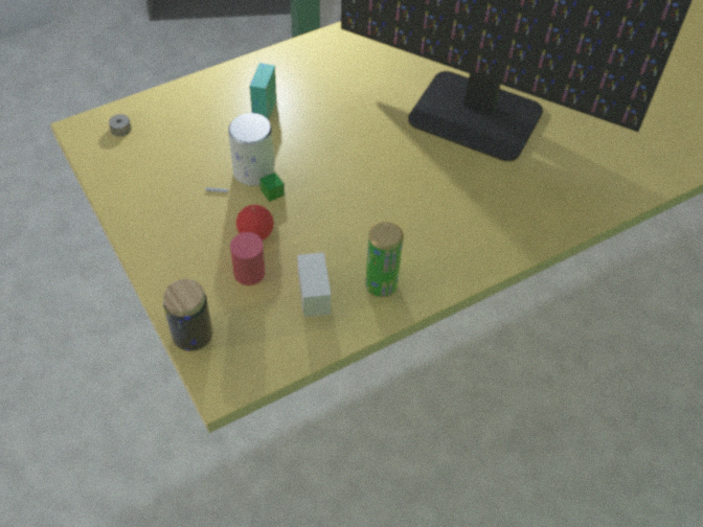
(1) What is the depth value of the gear located at (119, 124)? Measure in centimeters. Spell it out.
Solution: one hundred fifty-eight centimetres
(2) Tell me: the can located at (383, 258) or the box located at (264, 90), which is nearer the camera?
Solution: the can
(3) Does pixel (434, 106) lie farther from the camera than the cylinder located at (247, 258)? (Y/N)
Solution: Y
